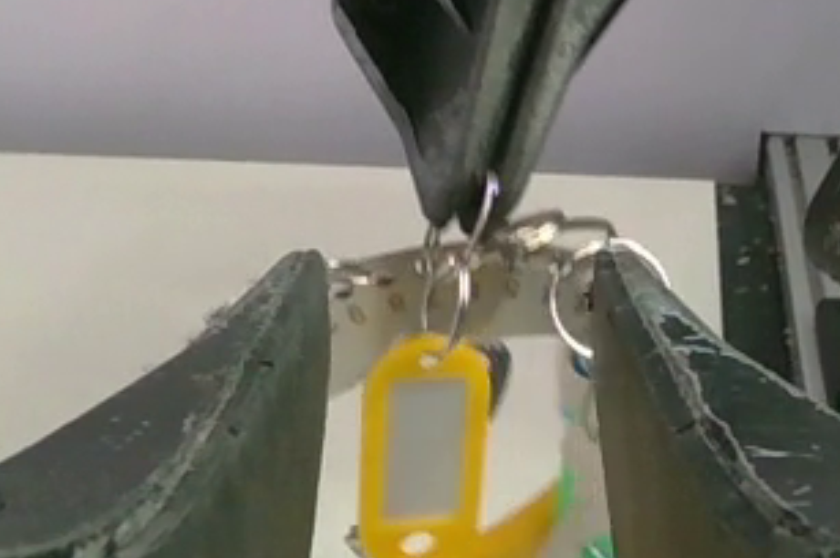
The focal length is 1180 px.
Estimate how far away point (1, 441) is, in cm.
58.9
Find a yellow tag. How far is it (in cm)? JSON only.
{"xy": [428, 378], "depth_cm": 19.9}
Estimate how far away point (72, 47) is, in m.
0.894
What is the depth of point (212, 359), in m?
0.105
